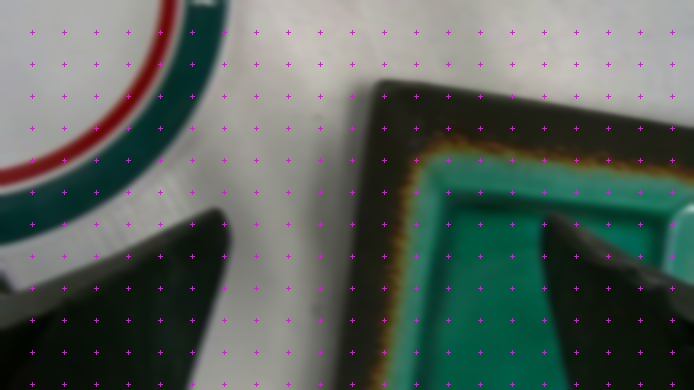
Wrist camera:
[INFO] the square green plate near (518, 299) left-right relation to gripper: right
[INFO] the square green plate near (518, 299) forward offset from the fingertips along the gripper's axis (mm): 33
